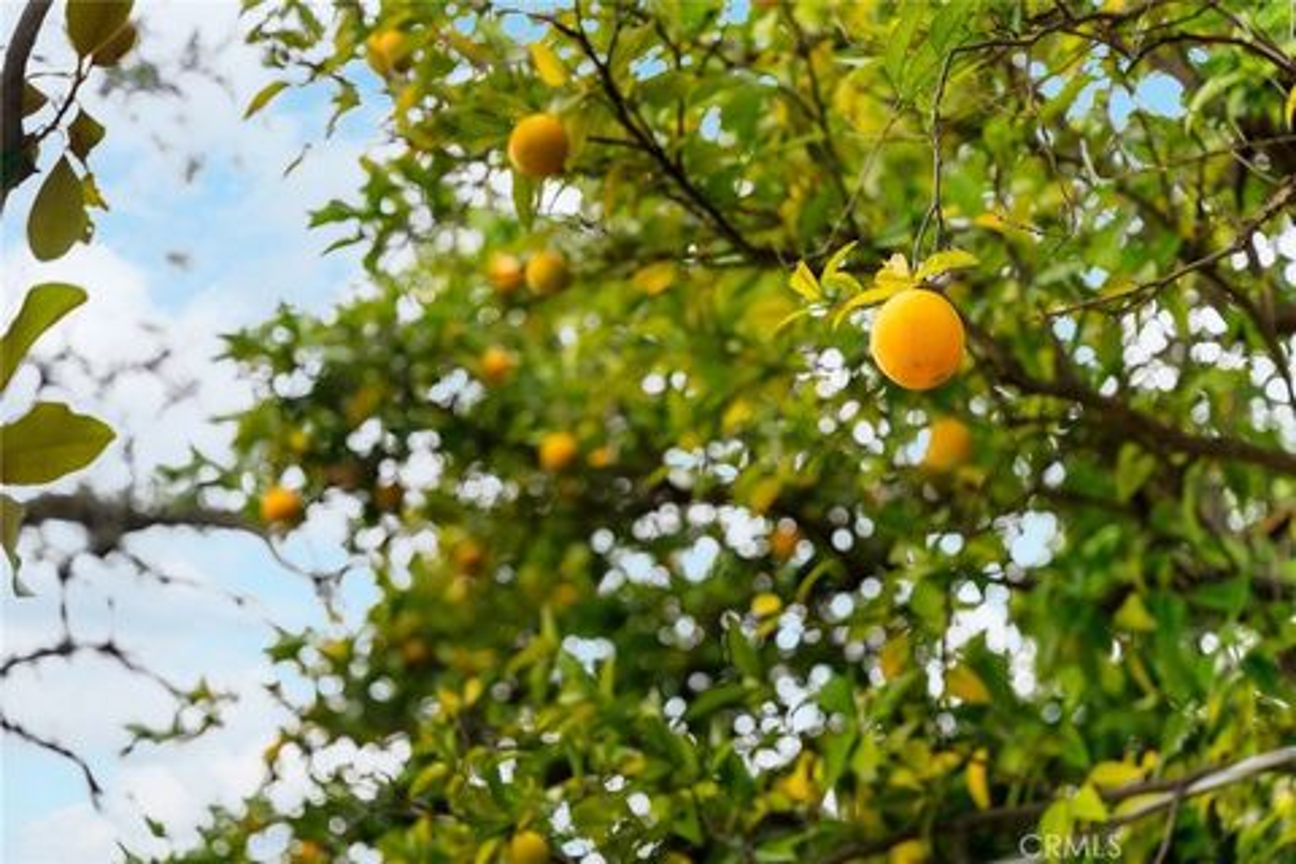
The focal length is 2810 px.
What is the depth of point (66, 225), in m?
1.959
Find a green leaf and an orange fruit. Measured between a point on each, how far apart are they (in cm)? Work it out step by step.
Green leaf: pixel (58, 214), depth ≈ 195.9 cm
Orange fruit: pixel (916, 338), depth ≈ 203.6 cm
Difference across the image ≈ 61.2 cm
Depth difference = 203.6 - 195.9 = 7.7 cm
Total distance = sqrt(difference across the image^2 + depth difference^2) = sqrt(61.2^2 + 7.7^2) = 61.7 cm
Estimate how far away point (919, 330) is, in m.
2.033
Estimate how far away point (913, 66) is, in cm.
213.9
